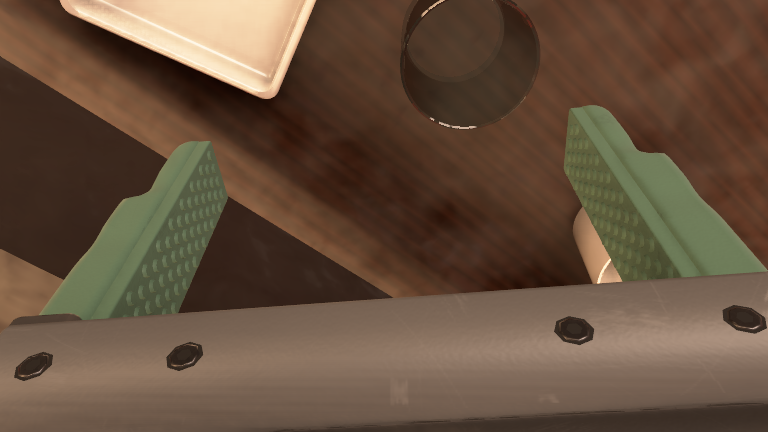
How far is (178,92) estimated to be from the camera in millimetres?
400

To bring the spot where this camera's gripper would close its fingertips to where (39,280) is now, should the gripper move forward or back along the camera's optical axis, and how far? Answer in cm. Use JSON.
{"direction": "forward", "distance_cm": 8.6}

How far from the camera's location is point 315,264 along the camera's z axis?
15.38 inches

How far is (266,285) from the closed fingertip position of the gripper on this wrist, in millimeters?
201

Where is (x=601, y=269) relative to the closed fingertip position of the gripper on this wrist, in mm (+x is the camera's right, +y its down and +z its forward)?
(155, 56, 239)

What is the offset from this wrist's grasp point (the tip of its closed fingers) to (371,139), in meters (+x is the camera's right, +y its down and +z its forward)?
(-0.011, -0.040, 0.261)

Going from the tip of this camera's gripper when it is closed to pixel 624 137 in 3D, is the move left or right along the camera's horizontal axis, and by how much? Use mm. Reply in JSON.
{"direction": "right", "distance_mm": 57}

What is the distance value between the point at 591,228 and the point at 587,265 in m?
0.029

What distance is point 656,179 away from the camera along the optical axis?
0.389 ft

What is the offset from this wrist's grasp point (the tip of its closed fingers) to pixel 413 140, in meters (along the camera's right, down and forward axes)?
(0.021, -0.040, 0.262)

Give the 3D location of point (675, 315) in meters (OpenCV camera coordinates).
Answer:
(0.037, 0.013, 0.071)

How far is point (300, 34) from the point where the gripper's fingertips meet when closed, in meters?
0.219

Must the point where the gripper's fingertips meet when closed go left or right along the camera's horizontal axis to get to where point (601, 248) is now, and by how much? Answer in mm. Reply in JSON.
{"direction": "right", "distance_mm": 158}

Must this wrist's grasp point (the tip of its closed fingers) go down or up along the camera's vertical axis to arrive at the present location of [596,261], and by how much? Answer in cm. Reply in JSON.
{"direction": "down", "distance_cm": 5.1}

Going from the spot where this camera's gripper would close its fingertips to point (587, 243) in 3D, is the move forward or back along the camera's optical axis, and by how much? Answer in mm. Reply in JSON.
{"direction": "forward", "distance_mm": 270}

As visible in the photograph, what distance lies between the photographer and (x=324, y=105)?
16.07 inches

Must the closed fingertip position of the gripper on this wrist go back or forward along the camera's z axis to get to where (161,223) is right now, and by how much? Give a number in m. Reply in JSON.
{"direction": "back", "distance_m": 0.037}

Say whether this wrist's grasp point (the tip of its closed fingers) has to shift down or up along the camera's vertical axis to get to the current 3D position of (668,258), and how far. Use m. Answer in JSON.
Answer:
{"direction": "down", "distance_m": 0.025}

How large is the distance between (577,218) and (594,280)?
0.212ft

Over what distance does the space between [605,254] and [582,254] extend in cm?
4.2
